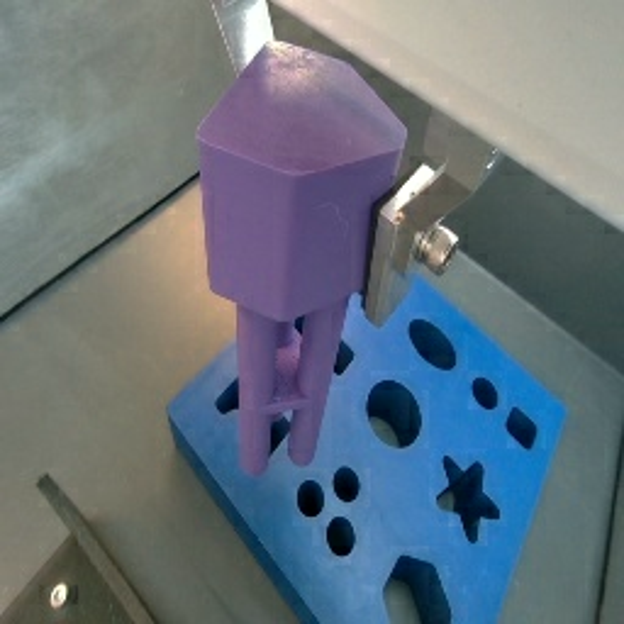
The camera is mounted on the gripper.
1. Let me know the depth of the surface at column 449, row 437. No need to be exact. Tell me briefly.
The camera is separated from the surface at column 449, row 437 by 29 centimetres.
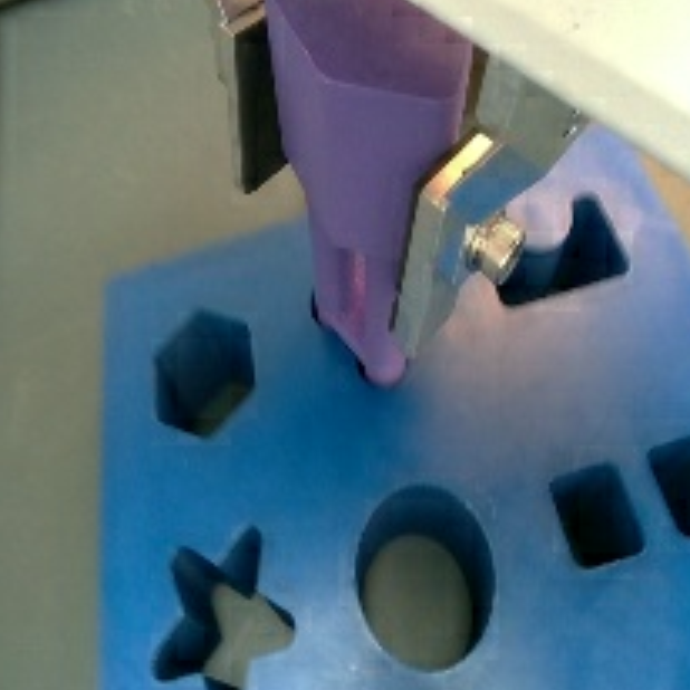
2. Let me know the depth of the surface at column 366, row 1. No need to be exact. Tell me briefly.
The camera is separated from the surface at column 366, row 1 by 12 centimetres.
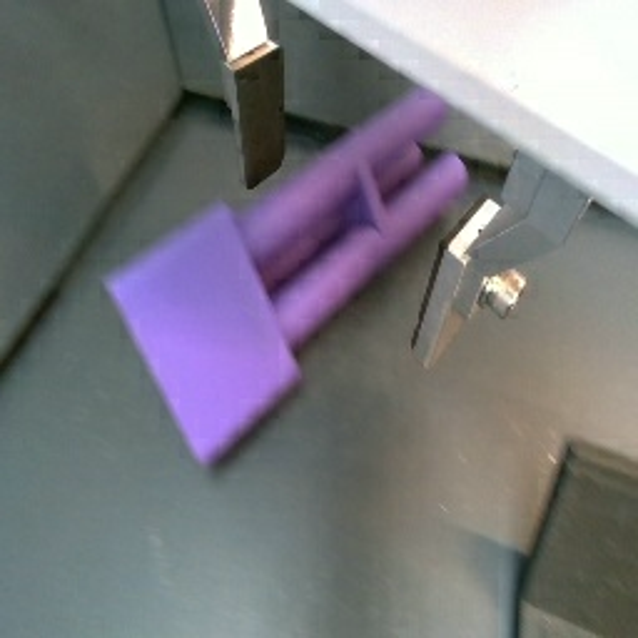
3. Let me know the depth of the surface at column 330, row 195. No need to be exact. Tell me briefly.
The camera is separated from the surface at column 330, row 195 by 15 centimetres.
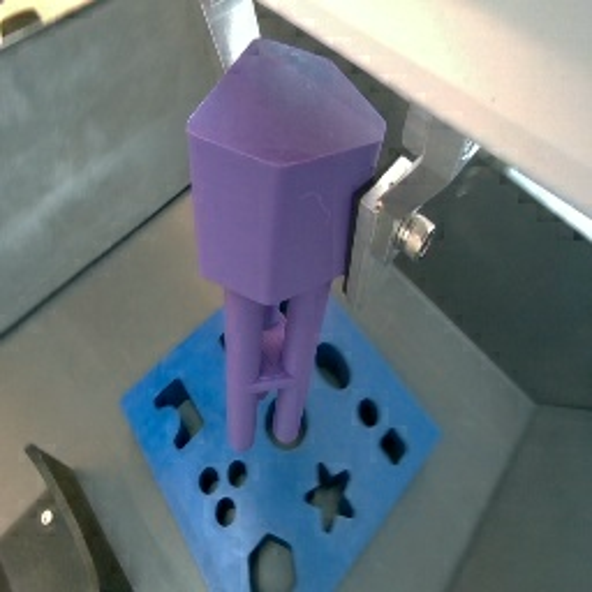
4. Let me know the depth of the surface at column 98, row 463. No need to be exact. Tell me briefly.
The camera is separated from the surface at column 98, row 463 by 38 centimetres.
